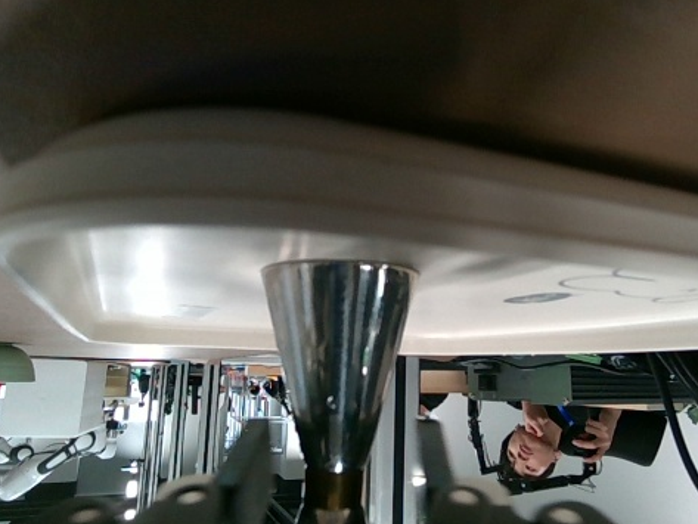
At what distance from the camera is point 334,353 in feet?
0.40

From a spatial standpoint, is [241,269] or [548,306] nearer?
[241,269]

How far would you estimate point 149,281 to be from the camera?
16.2cm

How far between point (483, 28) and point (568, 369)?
0.44 metres

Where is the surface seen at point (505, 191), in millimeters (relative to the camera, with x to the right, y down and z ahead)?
(17, -8, 61)

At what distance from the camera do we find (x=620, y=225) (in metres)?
0.07

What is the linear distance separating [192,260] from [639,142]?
9.5 cm

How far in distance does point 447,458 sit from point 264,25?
4.80 inches

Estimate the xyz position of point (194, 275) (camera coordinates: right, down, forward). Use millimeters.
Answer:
(-40, 3, 151)

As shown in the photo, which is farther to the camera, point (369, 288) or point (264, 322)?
point (264, 322)

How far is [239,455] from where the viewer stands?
14.1 centimetres

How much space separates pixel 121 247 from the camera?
0.372 ft

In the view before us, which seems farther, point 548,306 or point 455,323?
point 455,323

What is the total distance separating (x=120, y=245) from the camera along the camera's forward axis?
0.367ft

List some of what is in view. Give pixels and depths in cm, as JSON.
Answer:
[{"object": "polished steel jigger", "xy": [338, 356], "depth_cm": 12.0}]

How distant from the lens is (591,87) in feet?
0.18

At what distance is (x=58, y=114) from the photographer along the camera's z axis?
6.3 centimetres
